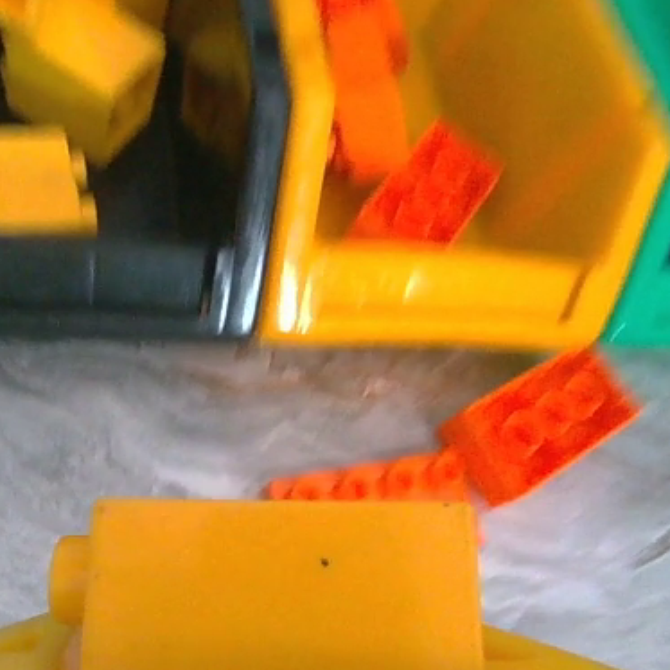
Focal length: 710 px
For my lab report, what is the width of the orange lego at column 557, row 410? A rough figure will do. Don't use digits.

Thirty-one millimetres

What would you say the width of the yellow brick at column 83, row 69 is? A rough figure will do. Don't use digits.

Forty-seven millimetres

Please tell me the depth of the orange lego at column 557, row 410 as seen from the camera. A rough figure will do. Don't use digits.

Two hundred twenty-nine millimetres

